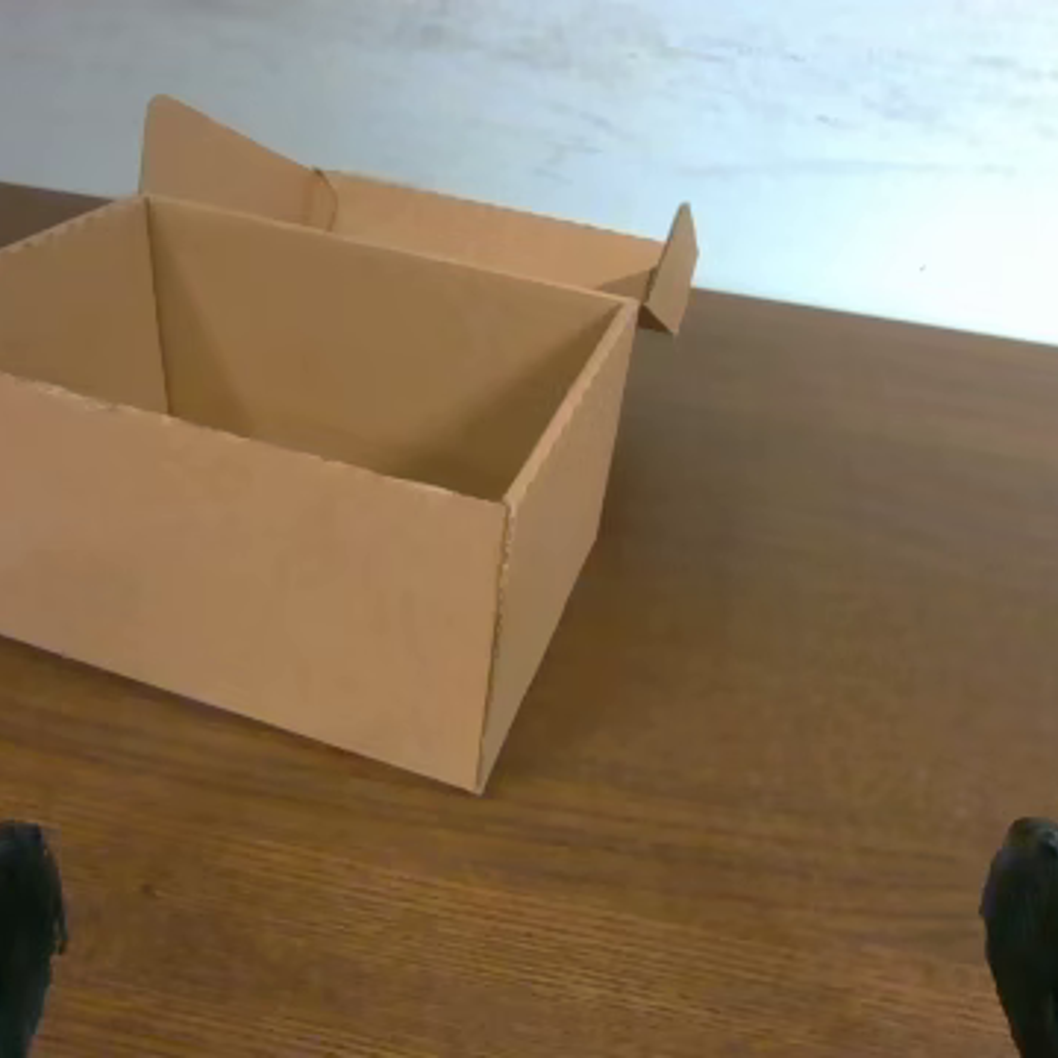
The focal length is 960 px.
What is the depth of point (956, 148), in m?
0.52
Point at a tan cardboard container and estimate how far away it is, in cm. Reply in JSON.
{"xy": [130, 445], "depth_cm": 23.6}
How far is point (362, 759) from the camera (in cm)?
28.0
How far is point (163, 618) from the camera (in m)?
0.27
